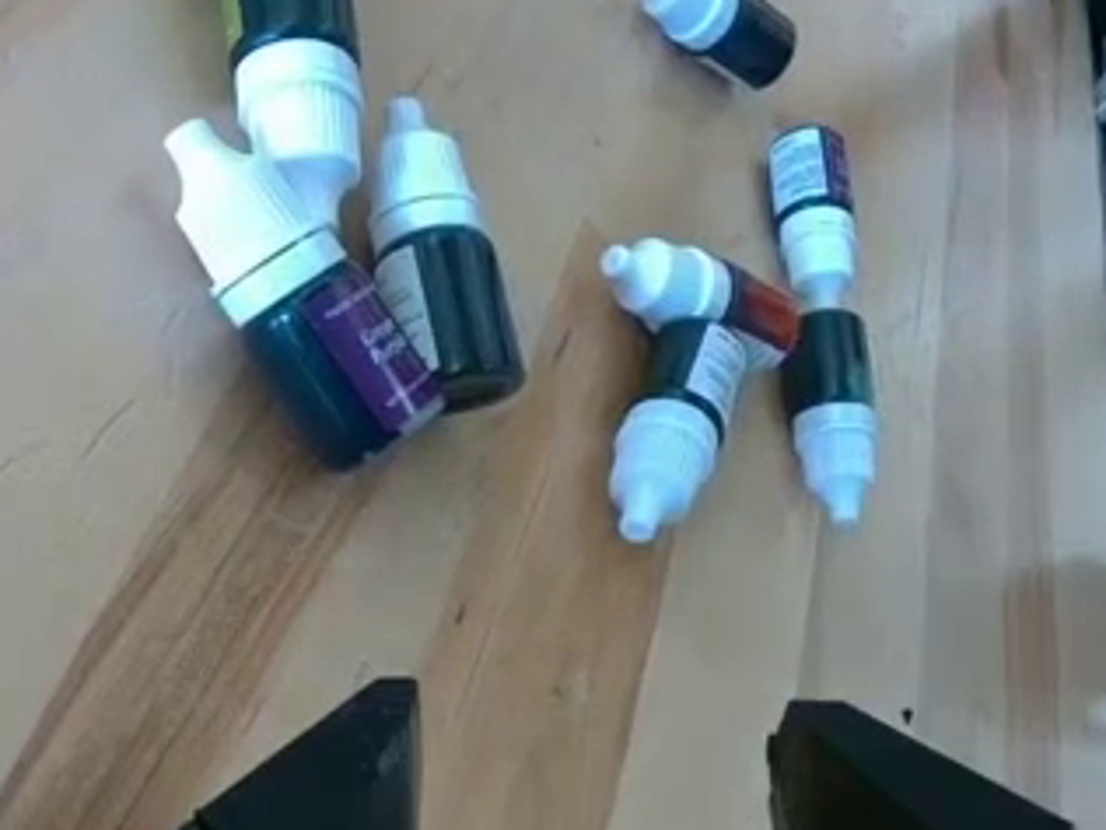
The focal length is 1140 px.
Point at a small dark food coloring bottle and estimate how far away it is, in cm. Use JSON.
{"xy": [715, 15], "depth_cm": 19.5}
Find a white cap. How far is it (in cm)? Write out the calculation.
Location: (295, 71)
Edges: (250, 133), (358, 133)
Span in pixels = 358 - 250 = 108 px
Physical span: about 1.2 cm
Distance from the camera = focal length * physical span / span in pixels = 1140 * 1.2 / 108 = 12.7 cm
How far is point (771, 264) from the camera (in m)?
0.209
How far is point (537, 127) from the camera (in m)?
0.172
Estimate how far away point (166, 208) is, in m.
0.123
